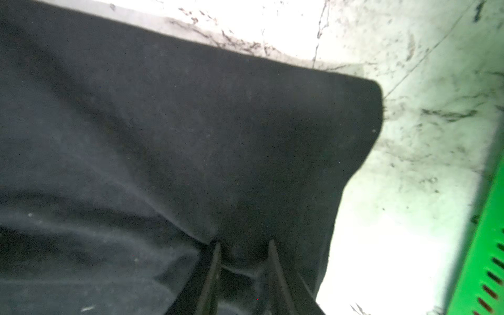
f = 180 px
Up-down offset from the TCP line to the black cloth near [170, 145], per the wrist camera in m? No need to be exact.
up 0.05

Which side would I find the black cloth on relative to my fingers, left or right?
left

